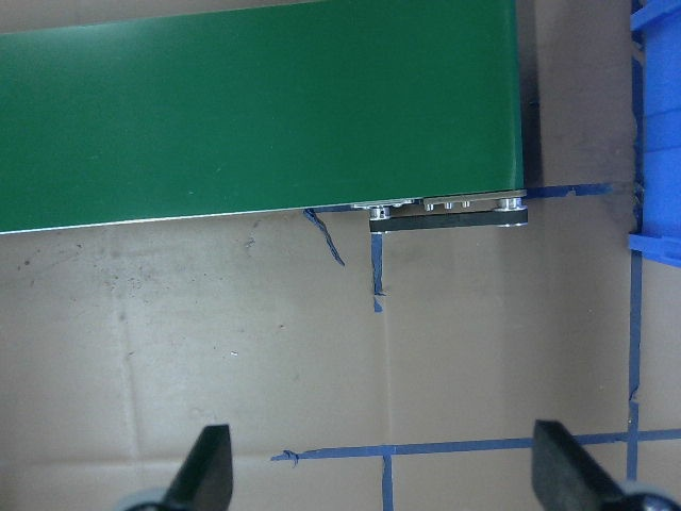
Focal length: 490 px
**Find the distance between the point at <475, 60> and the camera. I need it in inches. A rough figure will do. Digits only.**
14

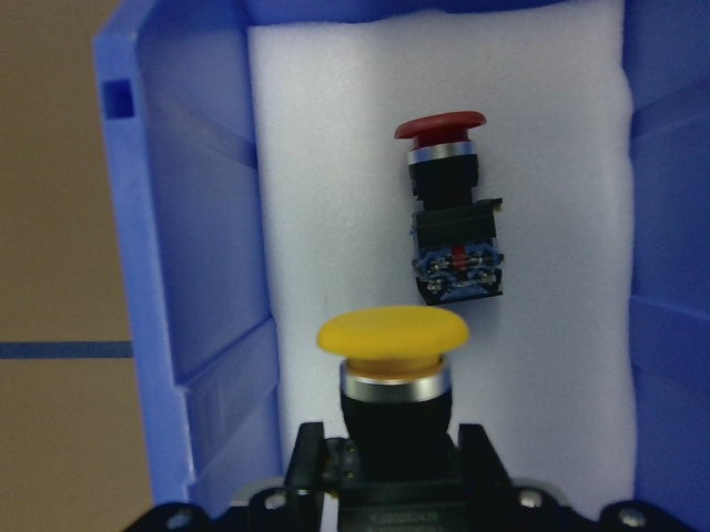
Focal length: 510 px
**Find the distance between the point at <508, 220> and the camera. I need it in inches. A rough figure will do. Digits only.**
10

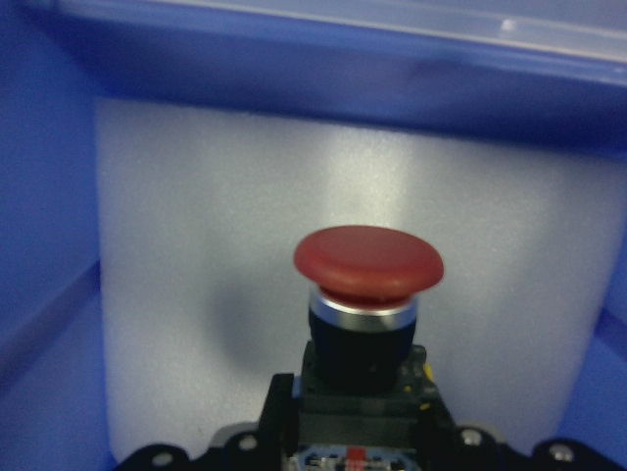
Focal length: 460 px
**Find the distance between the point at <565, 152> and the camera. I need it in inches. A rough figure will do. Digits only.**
7

